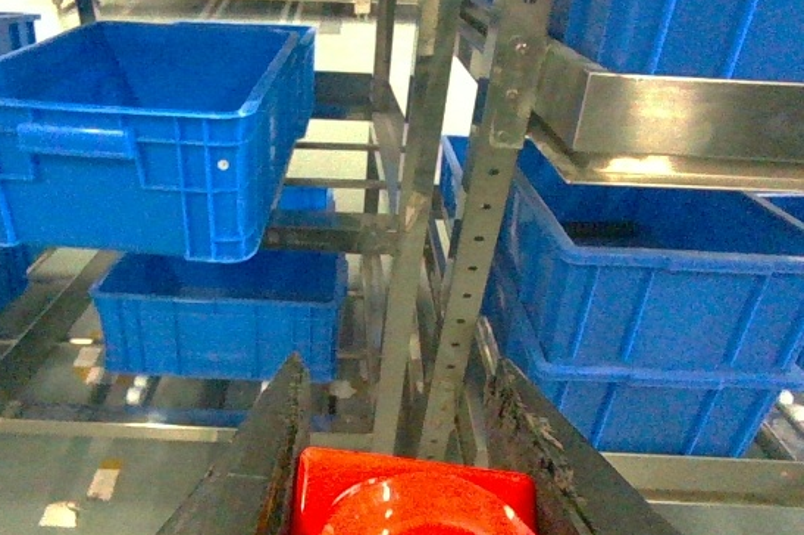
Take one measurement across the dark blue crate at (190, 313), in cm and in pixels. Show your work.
Real size ≈ 40.7 cm
Edge pixels: (98, 312), (338, 317)
Apparent size = √((338 − 98)² + (317 − 312)²) = 240 px
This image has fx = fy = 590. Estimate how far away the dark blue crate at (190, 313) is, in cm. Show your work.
Distance from the camera = focal length × real size ÷ apparent size = 590 × 40.7 ÷ 240 = 100.1 cm
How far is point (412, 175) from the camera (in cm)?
68.6
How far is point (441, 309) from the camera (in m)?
0.882
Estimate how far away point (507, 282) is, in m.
0.954
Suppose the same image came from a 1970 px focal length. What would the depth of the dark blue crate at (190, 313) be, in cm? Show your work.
Distance from the camera = focal length × real size ÷ apparent size = 1970 × 40.7 ÷ 240 = 334.1 cm
